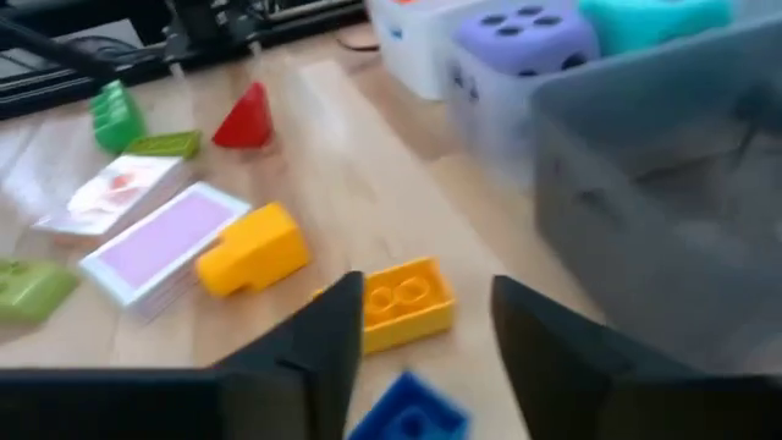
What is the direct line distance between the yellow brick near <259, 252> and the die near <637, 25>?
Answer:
268 millimeters.
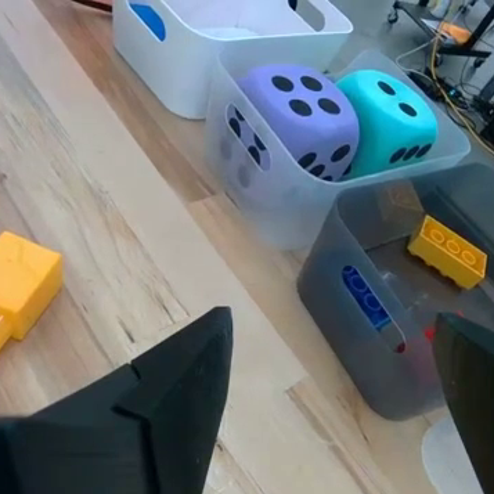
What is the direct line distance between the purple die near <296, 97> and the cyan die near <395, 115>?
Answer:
85 millimeters.
